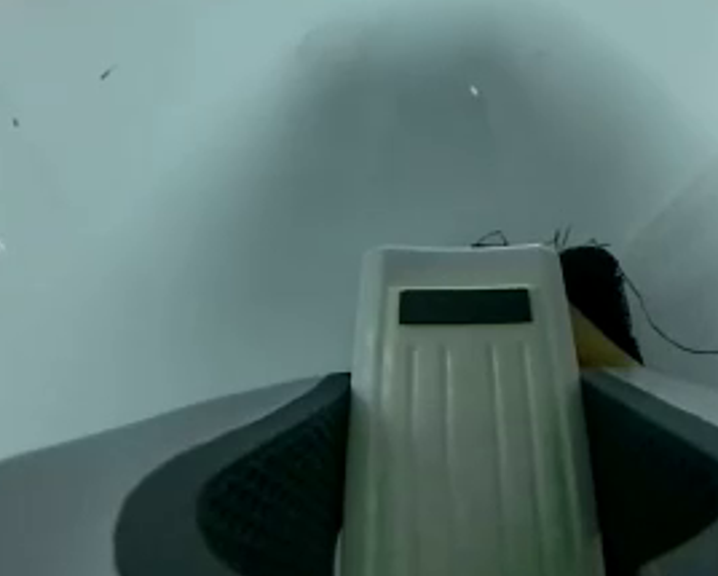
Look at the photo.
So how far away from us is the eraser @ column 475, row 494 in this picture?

about 8.2 centimetres

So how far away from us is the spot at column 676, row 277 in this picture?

about 13.0 centimetres

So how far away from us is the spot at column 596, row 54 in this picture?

about 18.8 centimetres

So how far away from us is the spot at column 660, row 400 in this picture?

about 6.3 centimetres

